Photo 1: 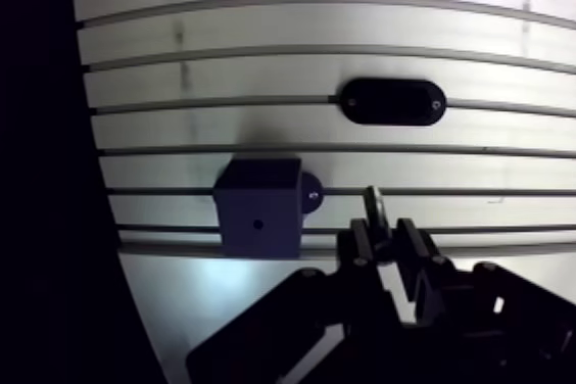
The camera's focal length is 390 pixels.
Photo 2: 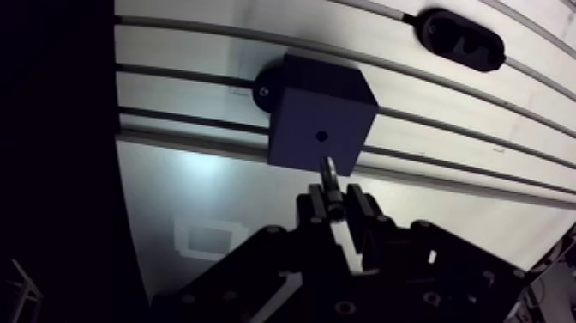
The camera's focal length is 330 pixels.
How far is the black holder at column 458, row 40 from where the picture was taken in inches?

9.2

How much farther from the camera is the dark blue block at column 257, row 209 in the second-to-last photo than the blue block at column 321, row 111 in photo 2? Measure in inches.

4.2

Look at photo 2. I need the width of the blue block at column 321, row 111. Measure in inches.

3.0

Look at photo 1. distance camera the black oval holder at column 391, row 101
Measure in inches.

14.2

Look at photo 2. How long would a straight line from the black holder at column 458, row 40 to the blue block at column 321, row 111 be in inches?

5.5

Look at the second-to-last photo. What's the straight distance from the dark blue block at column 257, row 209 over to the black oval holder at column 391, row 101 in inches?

6.3

